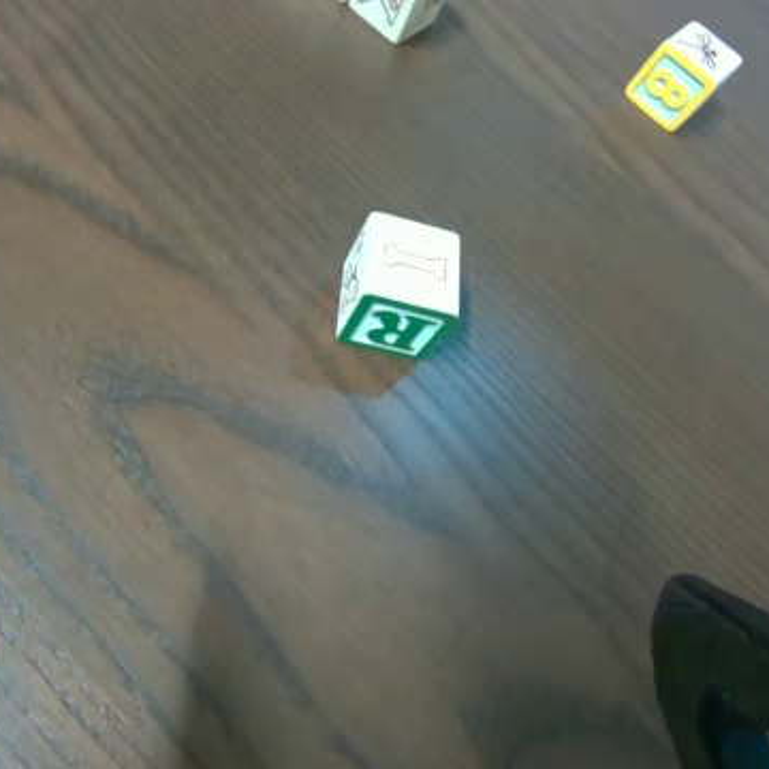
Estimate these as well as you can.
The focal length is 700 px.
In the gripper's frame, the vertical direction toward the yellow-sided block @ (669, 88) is up.
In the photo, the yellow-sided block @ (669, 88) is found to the right of the gripper.
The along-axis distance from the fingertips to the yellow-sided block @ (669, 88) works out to 0.26 m.
